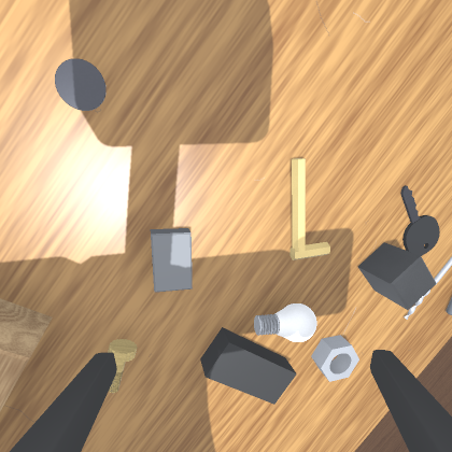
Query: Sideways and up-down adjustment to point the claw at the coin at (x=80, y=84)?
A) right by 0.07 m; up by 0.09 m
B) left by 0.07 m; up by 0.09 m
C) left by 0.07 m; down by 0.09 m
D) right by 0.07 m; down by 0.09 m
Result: B
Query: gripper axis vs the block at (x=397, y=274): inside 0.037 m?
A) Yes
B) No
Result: B
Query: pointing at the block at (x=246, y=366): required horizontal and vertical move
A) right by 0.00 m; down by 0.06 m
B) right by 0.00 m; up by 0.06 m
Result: A
